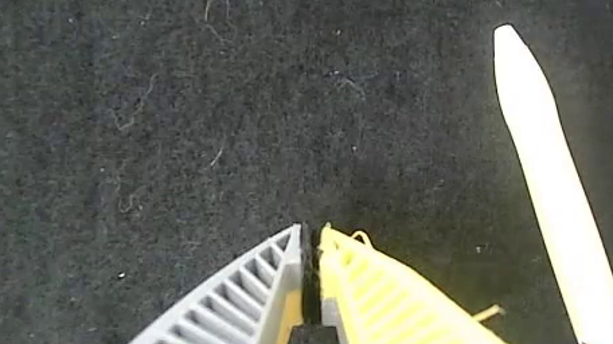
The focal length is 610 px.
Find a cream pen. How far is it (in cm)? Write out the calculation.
Pixel: (558, 214)
Edge pixels: (550, 259), (601, 242)
Size in pixels = sqrt((601 - 550)^2 + (259 - 242)^2) = 54 px
True size ≈ 1.3 cm
Distance from the camera = focal length * true size / size in pixels = 610 * 1.3 / 54 = 14.7 cm
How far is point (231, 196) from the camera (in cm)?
17.5
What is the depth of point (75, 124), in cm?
17.9
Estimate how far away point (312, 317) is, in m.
0.14
